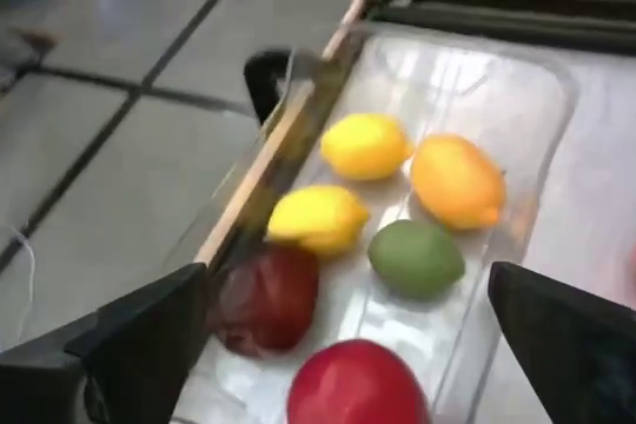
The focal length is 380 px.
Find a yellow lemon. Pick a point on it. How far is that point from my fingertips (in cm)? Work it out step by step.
Where the fingertips would meet: at (349, 282), depth: about 11.0 cm
Yellow lemon: at (366, 146), depth: about 27.9 cm
Ahead = object depth - fingertip depth = 27.9 - 11.0 = 16.9 cm
Right of the fingertips: about 2.8 cm
Down from the fingertips: about -6.9 cm
Straight-line distance = sqrt(ahead^2 + right^2 + down^2) = sqrt(16.9^2 + 2.8^2 + (-6.9)^2) = 18.5 cm
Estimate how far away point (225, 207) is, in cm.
31.2
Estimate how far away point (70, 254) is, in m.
1.393
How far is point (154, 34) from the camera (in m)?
2.017
